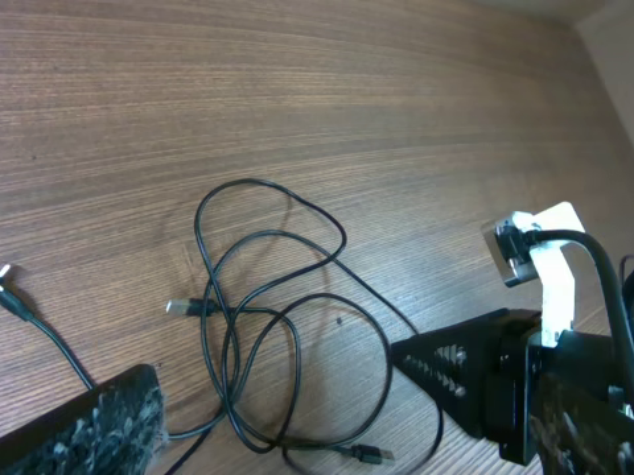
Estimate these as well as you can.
Q: Which of the surface at (289, 277) and the surface at (394, 247) is the camera farther from?
A: The surface at (394, 247)
Q: What depth does the camera see the surface at (91, 205) at?
A: 29.3 cm
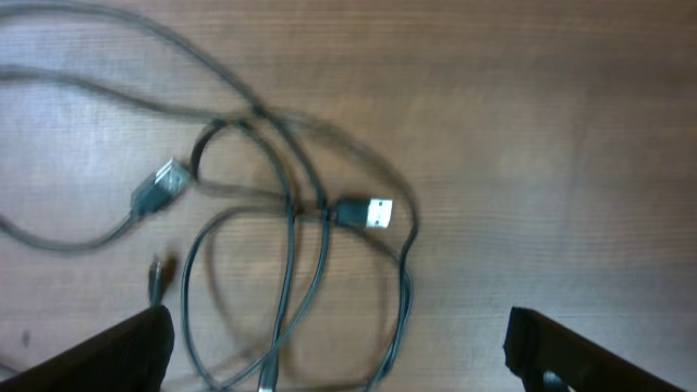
Q: What depth does the camera see the surface at (95, 331) at?
A: 20.0 cm
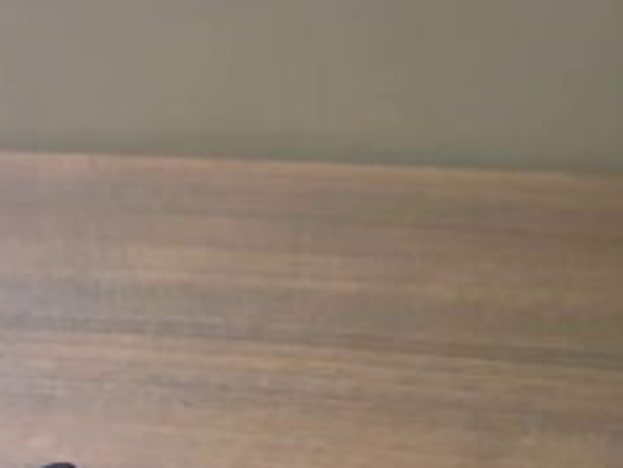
Q: What depth does the camera see the surface at (240, 443) at?
A: 39.5 cm
